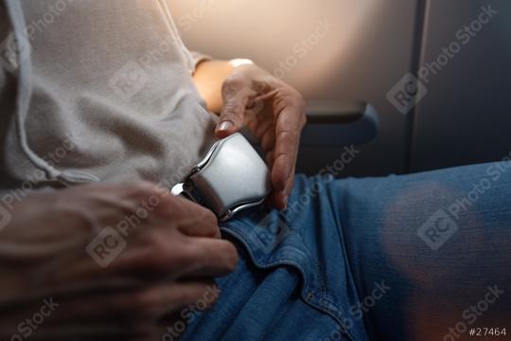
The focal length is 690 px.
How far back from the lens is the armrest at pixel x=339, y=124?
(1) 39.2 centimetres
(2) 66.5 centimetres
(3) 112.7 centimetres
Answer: 2
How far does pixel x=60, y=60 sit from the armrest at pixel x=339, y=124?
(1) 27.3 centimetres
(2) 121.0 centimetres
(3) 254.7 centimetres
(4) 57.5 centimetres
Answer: 1
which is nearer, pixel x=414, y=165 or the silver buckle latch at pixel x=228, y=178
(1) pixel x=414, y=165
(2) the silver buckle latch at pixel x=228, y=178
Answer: 2
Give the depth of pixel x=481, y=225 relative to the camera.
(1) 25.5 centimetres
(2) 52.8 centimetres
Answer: 2
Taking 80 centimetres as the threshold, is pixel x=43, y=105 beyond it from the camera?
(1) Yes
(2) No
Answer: 2
